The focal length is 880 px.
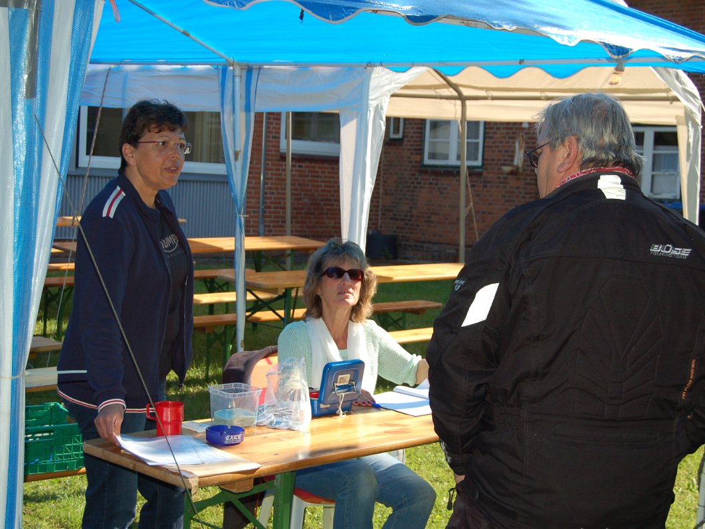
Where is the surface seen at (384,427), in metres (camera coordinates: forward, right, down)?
(3.29, 0.12, 0.61)

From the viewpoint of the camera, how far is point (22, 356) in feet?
8.21

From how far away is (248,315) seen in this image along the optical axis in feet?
24.5

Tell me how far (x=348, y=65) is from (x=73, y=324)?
11.2ft

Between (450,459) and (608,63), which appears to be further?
(608,63)

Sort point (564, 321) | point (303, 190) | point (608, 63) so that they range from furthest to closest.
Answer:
point (303, 190) > point (608, 63) > point (564, 321)

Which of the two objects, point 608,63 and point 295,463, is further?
point 608,63

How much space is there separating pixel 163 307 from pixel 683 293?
1.73 meters

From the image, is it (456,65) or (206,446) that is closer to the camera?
(206,446)

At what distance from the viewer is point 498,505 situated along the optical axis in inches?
85.6

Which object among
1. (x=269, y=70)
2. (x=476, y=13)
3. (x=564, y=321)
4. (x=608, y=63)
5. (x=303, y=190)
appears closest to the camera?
(x=564, y=321)

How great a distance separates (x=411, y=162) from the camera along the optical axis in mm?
16468

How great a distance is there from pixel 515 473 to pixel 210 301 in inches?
213

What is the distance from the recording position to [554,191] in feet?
7.16

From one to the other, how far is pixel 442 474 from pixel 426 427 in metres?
1.94

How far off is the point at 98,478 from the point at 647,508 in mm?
1769

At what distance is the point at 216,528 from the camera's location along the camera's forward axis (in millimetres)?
3152

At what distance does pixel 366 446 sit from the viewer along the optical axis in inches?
118

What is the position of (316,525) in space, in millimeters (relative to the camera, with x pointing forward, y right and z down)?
(4328, -178, 1286)

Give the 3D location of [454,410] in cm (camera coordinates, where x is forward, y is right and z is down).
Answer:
(218, 26, 36)

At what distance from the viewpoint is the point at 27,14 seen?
246 centimetres

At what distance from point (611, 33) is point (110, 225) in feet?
7.32

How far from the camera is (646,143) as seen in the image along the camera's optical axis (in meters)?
14.5
